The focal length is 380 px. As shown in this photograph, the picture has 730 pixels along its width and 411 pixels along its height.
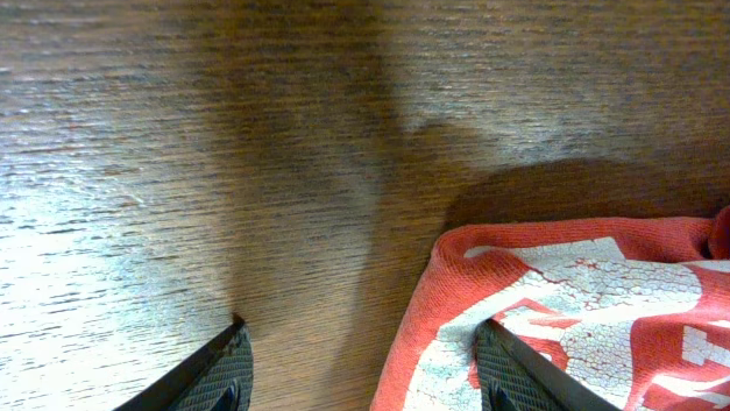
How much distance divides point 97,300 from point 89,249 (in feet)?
0.052

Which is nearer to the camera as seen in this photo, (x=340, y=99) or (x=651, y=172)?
(x=340, y=99)

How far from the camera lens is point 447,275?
8.6 centimetres

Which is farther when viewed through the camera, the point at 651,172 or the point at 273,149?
the point at 651,172

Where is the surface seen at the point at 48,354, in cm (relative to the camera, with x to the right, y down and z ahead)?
(-7.6, 3.6, 9.0)

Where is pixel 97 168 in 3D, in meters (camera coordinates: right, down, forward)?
(-0.046, -0.006, 0.064)

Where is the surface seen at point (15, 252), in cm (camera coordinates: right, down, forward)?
(-6.6, 0.9, 7.1)

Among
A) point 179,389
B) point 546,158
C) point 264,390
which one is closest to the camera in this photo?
point 179,389

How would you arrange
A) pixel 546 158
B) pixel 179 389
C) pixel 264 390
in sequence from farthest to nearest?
pixel 264 390 → pixel 546 158 → pixel 179 389

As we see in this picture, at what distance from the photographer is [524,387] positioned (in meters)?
0.068

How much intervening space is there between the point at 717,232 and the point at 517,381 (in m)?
0.081

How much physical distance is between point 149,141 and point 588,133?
89 millimetres

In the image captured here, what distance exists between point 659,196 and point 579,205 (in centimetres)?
2.6

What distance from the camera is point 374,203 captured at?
0.083m

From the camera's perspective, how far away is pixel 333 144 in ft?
0.236

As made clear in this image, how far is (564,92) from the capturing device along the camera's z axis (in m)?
0.076

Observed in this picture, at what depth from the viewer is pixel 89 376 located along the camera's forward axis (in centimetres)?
9.9

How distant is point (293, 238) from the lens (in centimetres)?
8.4

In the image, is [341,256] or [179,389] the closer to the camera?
[179,389]

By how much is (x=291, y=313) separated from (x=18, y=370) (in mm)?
66

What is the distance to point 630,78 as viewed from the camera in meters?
0.077

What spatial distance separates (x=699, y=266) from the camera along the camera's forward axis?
0.308ft

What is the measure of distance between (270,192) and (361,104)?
0.082ft
